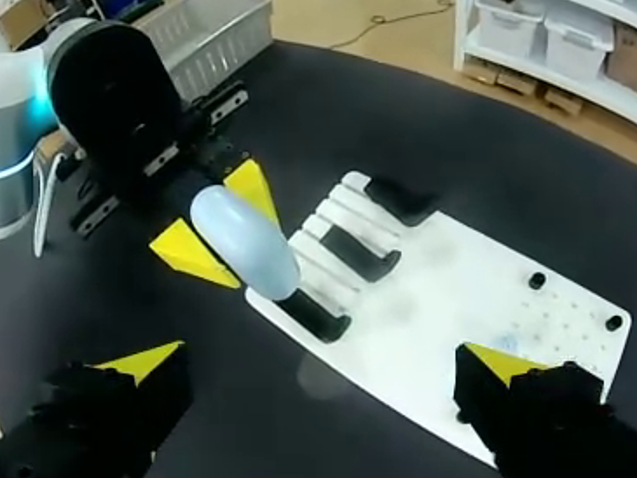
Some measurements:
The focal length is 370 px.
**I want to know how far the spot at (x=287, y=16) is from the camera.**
about 2107 millimeters

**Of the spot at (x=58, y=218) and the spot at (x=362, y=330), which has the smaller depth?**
the spot at (x=362, y=330)

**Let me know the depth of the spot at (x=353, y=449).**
about 232 millimeters

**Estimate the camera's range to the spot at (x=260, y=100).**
about 446 millimeters

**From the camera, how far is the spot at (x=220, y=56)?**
about 464 millimeters

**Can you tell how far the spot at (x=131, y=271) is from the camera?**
about 346 millimeters

